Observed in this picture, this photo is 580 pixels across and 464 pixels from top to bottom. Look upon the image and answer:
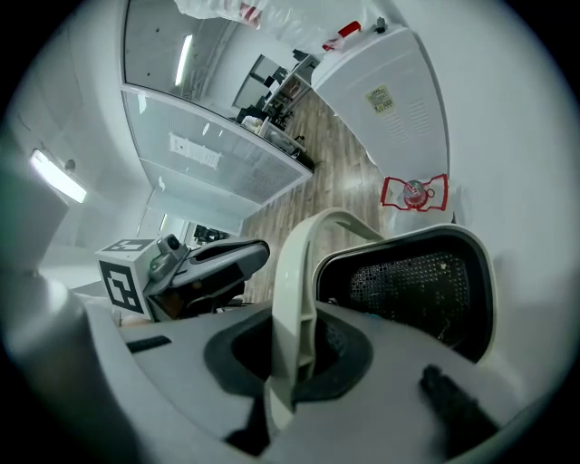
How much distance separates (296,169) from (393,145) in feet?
4.431

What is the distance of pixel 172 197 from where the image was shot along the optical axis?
8.506ft

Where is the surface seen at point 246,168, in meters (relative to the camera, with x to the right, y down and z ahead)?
(-0.592, -0.827, 1.622)

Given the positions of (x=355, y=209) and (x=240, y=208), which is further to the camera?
(x=240, y=208)

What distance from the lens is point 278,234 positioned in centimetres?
186.8

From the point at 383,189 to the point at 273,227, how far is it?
5.849ft

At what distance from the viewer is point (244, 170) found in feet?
5.496

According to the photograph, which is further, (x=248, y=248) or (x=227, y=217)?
(x=227, y=217)

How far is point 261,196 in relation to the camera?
229.0cm

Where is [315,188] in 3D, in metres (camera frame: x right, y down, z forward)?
(0.262, -0.505, 1.511)

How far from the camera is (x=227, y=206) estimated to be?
2.852 m

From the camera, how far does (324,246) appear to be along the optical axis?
118.3cm

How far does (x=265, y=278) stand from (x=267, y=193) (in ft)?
4.359

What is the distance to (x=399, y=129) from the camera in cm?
28.4

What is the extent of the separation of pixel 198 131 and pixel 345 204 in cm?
164.9

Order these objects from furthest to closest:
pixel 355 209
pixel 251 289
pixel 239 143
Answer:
pixel 251 289 > pixel 239 143 > pixel 355 209

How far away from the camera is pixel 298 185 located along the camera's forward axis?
182.3 cm
